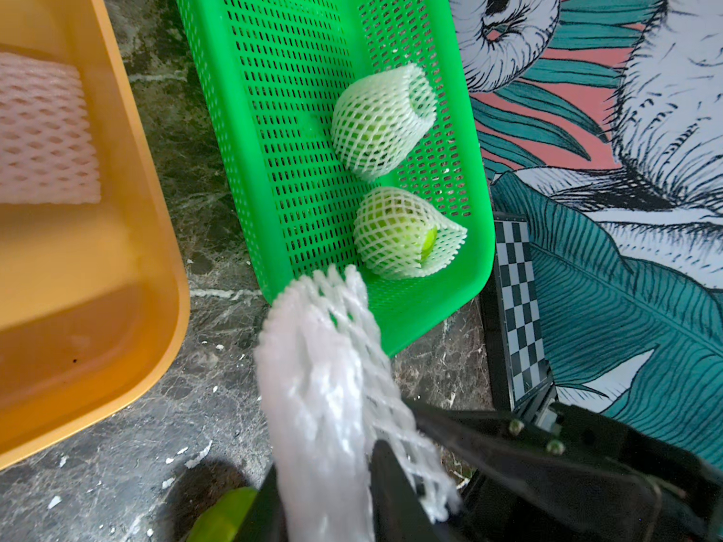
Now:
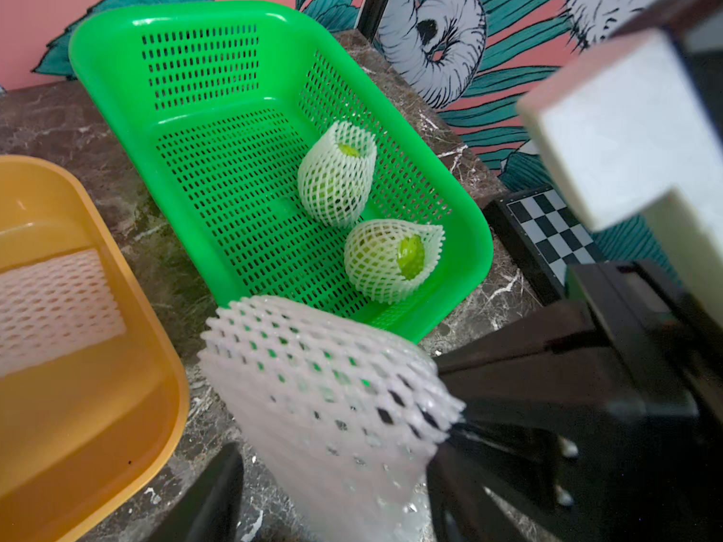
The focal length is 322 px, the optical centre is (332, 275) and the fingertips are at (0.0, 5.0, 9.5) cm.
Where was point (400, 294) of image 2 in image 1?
[403, 277]
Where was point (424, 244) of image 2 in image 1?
[440, 239]
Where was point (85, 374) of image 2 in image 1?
[30, 237]
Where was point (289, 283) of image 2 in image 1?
[295, 217]
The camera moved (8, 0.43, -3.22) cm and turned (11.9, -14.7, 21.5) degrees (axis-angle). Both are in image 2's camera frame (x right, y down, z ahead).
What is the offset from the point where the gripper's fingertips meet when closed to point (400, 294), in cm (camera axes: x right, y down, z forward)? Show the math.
Match in image 1: (403, 277)
Lens distortion: small
With the camera's turn undone = (403, 277) rotated by (-11.9, 14.7, -21.5) degrees = (505, 301)
Parallax in x = 505 - 400 = 105 px
Pixels from centre = 505 - 332 = 173 px
Depth = (focal length × move right - pixels from centre × move ahead) / parallax = (322 × 8 - 173 × (-3.22)) / 105 = (2576 - (-557.06)) / 105 = 3133.06 / 105 = 29.8 cm
Right of the camera = (x - centre x) × depth / focal length = (400 - 332) × 29.8 / 322 = 6.3 cm
Down from the camera = (y - centre y) × depth / focal length = (294 - 275) × 29.8 / 322 = 1.8 cm
From the fingertips = (right, down, depth) - fingertips = (6.3, 1.8, 29.8) - (0.0, 5.0, 9.5) = (6.3, -3.2, 20.3) cm
Would closing now pinch that exact spot? no
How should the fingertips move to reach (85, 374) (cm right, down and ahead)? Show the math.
Match in image 1: (30, 237)
Lens distortion: small
With the camera's turn undone = (30, 237) rotated by (-11.9, 14.7, -21.5) degrees = (167, 387)
Parallax in x = 167 - 85 = 82 px
Pixels from centre = 167 - 332 = -165 px
Depth = (focal length × move right - pixels from centre × move ahead) / parallax = (322 × 8 - (-165) × (-3.22)) / 82 = (2576 - 531.3) / 82 = 2044.7 / 82 = 24.9 cm
Right of the camera ≈ -19.1 cm
Down from the camera ≈ 7.2 cm
From the fingertips = (right, down, depth) - fingertips = (-19.1, 7.2, 24.9) - (0.0, 5.0, 9.5) = (-19.1, 2.2, 15.4) cm
Would closing now pinch that exact spot? no
